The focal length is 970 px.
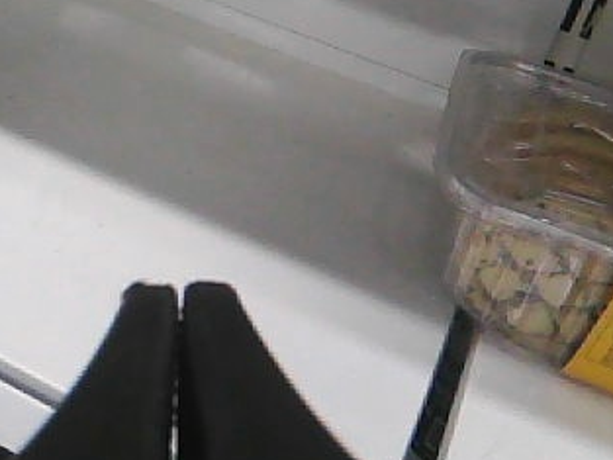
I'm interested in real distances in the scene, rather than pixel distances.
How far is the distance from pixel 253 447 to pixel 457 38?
0.575m

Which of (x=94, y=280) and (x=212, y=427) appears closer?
(x=212, y=427)

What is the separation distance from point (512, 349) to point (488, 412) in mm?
45

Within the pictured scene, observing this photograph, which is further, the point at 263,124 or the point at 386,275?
the point at 263,124

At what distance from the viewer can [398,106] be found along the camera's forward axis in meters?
0.654

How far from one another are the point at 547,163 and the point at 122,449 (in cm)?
40.8

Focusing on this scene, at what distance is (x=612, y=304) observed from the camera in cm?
43.7

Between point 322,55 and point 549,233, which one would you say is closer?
point 549,233

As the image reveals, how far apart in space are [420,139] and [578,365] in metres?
0.203

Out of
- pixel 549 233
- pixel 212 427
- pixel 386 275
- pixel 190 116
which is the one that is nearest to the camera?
pixel 212 427

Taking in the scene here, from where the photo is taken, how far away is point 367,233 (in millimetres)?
540

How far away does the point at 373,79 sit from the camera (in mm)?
663

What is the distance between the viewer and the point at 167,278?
473 millimetres

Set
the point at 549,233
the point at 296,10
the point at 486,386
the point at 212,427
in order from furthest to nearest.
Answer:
the point at 296,10 → the point at 486,386 → the point at 549,233 → the point at 212,427

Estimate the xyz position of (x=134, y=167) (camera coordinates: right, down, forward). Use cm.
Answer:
(-9.6, -3.4, 53.6)

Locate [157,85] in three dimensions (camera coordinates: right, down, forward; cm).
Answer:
(-9.4, -9.2, 60.8)

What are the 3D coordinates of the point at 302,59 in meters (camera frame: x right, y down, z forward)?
(-0.002, -0.119, 0.673)

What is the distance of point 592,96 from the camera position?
52.4cm

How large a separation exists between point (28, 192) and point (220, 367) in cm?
42.6

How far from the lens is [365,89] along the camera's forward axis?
663 mm

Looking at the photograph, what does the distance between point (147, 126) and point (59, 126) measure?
2.09 inches

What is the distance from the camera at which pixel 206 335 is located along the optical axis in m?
0.102

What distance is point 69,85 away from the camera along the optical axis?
0.585m
